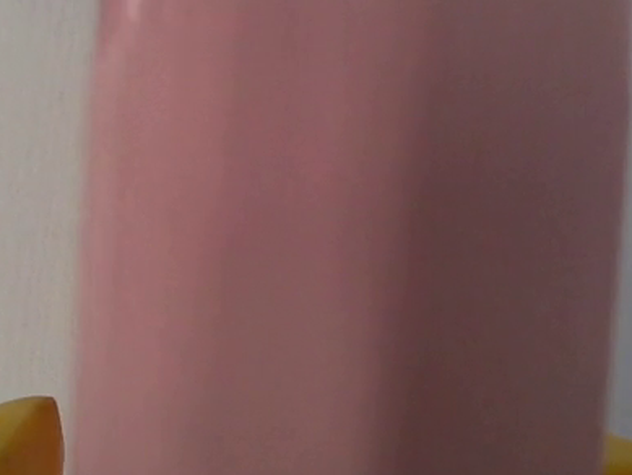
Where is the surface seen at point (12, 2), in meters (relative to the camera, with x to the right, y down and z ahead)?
(-0.068, -0.052, 0.131)

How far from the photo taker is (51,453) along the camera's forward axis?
9.0cm

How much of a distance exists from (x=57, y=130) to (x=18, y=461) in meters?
0.08

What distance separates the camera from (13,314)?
0.14 m

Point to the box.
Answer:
(363, 199)

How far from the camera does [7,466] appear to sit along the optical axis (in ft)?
0.24

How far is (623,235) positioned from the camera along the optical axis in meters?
0.17

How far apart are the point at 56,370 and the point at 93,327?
13 mm

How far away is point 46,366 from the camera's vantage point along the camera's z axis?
0.14 m

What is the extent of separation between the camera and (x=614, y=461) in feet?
0.26

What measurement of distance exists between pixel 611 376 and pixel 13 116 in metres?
0.16

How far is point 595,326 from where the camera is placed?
16.6cm

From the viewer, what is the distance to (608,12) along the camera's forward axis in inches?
6.25

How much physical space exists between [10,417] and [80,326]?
6.2cm

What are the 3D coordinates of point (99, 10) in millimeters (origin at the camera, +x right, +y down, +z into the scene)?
(-49, -51, 135)
